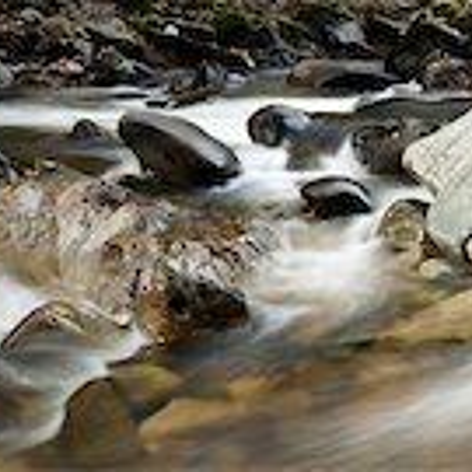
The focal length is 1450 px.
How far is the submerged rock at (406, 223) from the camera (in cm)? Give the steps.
Edge pixels: (403, 198), (403, 252)
Actual size ≈ 25.1 cm
Size in pixels = 252 − 198 = 54 px
Depth = focal length × actual size ÷ size in pixels = 1450 × 25.1 ÷ 54 = 674.0 cm
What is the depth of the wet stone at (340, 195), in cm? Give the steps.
Edge pixels: (301, 211), (373, 200)
Actual size ≈ 36.1 cm
Size in pixels = √((373 − 301)² + (211 − 200)²) = 73 px
Depth = focal length × actual size ÷ size in pixels = 1450 × 36.1 ÷ 73 = 717.1 cm
